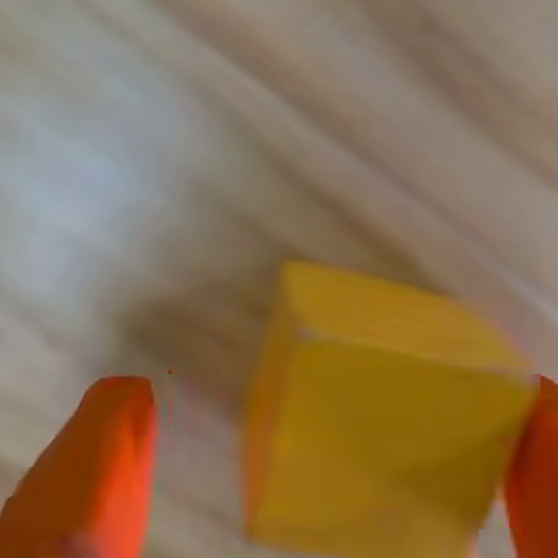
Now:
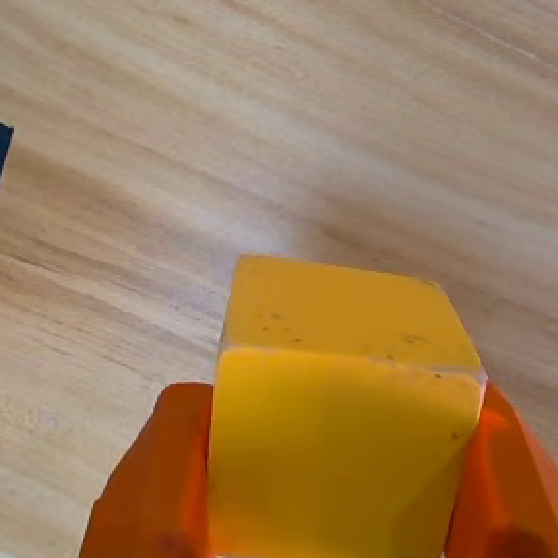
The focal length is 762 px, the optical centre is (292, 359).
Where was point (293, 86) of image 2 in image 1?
hidden
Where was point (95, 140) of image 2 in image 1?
hidden
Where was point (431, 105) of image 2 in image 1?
hidden
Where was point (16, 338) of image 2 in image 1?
out of view
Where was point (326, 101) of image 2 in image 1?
hidden
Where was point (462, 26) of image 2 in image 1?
hidden
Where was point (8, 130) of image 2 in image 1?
out of view
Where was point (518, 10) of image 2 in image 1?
out of view
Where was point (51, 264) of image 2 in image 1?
out of view
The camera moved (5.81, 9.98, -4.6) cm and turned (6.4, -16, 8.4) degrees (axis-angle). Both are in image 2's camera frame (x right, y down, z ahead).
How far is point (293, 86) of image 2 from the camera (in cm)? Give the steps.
Same point in image 1: hidden, so can't triangulate
Depth by eye ≈ 19.7 cm
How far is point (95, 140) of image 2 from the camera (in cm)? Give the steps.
Same point in image 1: hidden, so can't triangulate
Depth by eye ≈ 20.7 cm
